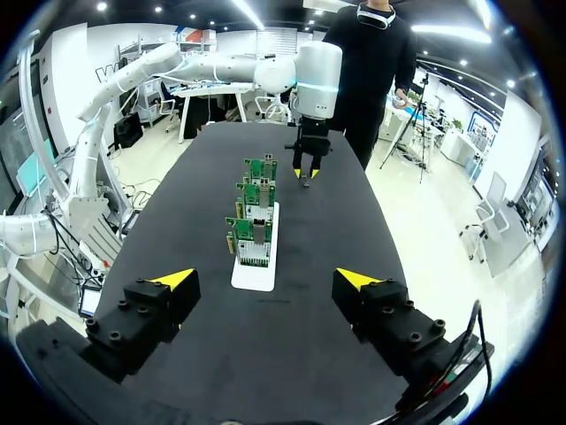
The spot at pixel x=203, y=299 and the spot at pixel x=341, y=245 differ in depth, and the closer of them is the spot at pixel x=203, y=299.
The segment joining the stand @ x=255, y=271 and the spot at pixel x=346, y=205 has a length of 29.5 cm.
The stand @ x=255, y=271 is at a depth of 34.0 cm.
When the spot at pixel x=346, y=205 and the spot at pixel x=375, y=285 are compared by distance to the camera, the closer is the spot at pixel x=375, y=285.
The estimated depth of the spot at pixel x=204, y=331 from the camera is 25.5 cm.
The range from the camera to the spot at pixel x=364, y=88 is 75.1 cm.
